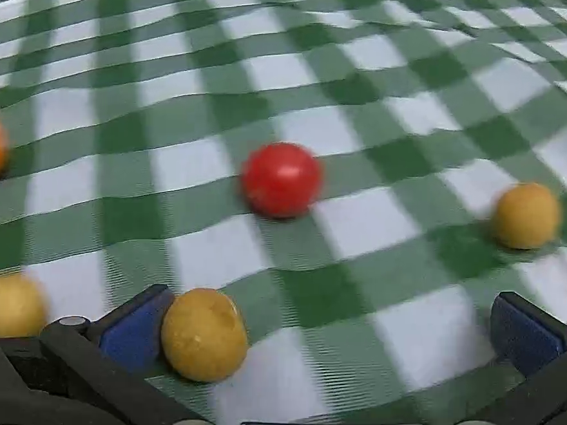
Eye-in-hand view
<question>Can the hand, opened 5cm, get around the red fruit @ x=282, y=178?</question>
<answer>Yes.</answer>
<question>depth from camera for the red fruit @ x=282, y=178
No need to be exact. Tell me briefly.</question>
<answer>Estimated at 18cm.</answer>
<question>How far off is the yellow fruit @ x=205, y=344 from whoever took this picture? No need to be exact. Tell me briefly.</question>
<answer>12cm, roughly.</answer>
